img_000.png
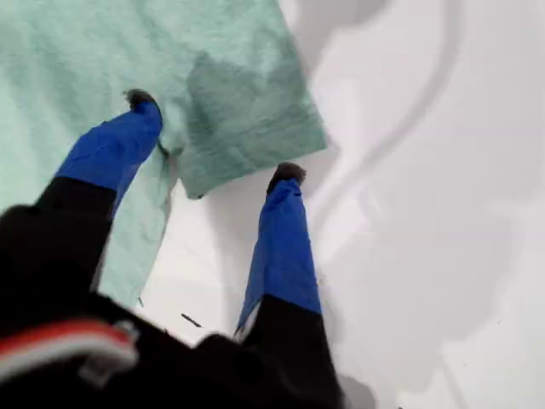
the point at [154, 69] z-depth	218 millimeters.
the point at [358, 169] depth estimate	216 millimeters.
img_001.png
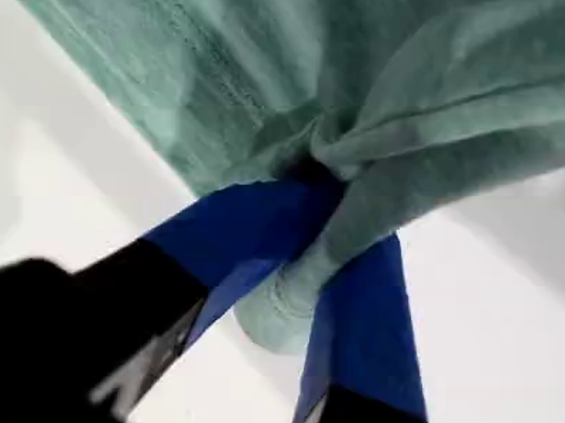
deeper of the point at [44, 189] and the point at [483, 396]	The point at [44, 189].
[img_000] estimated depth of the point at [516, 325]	220 millimeters.
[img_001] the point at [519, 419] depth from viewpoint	179 millimeters.
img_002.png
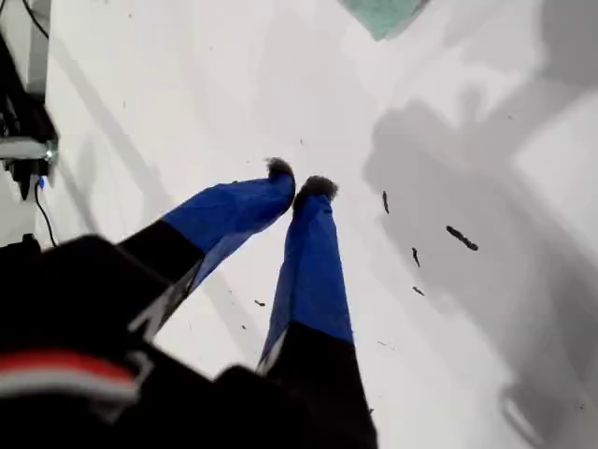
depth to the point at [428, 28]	188 millimeters.
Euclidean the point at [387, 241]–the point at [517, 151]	70 millimeters.
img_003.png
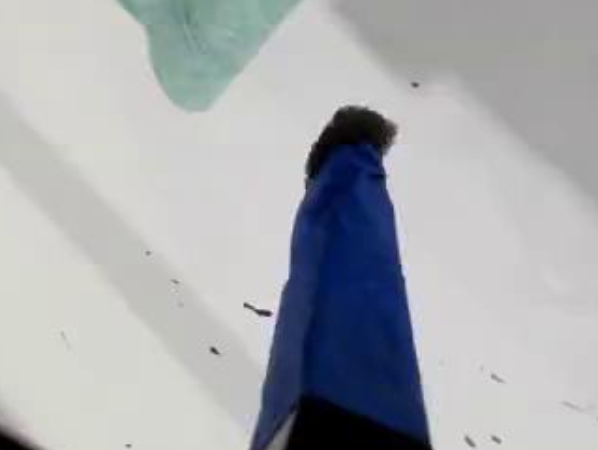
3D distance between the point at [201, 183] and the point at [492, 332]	98 millimeters.
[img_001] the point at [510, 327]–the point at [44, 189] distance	170 millimeters.
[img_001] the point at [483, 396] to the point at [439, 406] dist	17 millimeters.
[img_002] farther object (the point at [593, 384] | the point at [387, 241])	The point at [387, 241].
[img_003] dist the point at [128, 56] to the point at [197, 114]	28 millimeters.
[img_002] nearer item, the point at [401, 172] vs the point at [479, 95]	The point at [479, 95].
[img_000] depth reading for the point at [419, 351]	242 millimeters.
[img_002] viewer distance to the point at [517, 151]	172 millimeters.
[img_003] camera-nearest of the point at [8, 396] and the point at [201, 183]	The point at [201, 183].
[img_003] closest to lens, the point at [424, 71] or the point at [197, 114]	The point at [424, 71].
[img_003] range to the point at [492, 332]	233 millimeters.
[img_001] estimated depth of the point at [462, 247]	161 millimeters.
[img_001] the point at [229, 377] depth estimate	263 millimeters.
